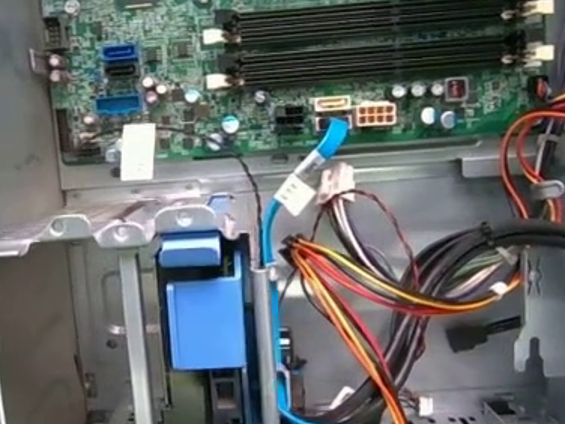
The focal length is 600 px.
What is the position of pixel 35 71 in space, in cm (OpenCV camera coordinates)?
(-11.8, -6.7, 27.2)

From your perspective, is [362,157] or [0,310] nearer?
[0,310]

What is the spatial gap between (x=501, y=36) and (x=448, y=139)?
5.3 centimetres

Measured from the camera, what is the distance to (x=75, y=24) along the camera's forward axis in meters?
0.29

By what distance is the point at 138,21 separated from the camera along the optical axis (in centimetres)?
29.1

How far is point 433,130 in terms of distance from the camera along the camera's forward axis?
12.12 inches

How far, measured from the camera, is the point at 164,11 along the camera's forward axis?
292 millimetres

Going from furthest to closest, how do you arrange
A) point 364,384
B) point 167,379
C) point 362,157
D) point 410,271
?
point 362,157, point 410,271, point 364,384, point 167,379

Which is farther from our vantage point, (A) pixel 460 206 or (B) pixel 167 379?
(A) pixel 460 206

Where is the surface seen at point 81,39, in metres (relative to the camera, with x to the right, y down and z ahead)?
(-0.101, -0.087, 0.290)

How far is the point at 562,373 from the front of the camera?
11.12 inches

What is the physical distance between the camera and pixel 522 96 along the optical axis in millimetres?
309

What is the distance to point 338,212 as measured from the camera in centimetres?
30.1

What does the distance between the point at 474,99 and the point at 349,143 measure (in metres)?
0.06

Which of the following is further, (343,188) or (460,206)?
(460,206)

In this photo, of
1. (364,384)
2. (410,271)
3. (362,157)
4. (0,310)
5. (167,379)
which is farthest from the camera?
(362,157)

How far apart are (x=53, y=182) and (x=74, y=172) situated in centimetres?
1.4

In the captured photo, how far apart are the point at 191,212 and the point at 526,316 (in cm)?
18.0

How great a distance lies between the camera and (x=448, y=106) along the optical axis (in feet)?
1.01

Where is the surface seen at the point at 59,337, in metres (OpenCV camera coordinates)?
(-0.111, 0.063, 0.285)

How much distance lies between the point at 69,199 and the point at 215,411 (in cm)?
17.8

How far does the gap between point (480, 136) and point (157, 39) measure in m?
0.17

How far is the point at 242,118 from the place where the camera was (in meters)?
0.30
